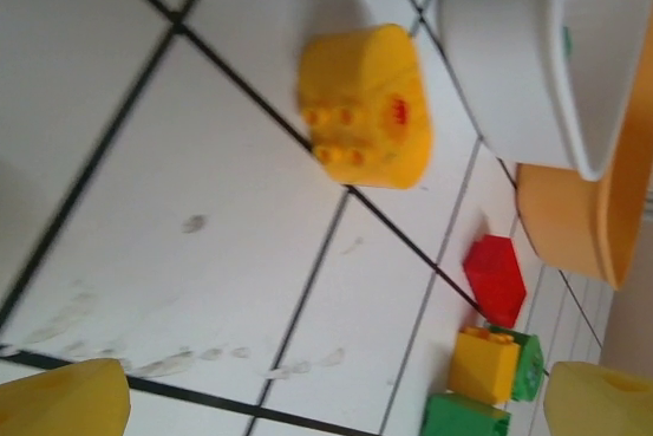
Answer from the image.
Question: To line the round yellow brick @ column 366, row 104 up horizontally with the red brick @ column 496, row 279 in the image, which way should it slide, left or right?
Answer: right

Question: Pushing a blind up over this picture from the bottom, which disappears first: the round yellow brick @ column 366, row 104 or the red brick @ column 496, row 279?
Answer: the red brick

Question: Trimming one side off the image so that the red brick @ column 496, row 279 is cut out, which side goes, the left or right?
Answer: right

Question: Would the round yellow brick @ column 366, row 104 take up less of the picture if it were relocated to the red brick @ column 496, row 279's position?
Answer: yes

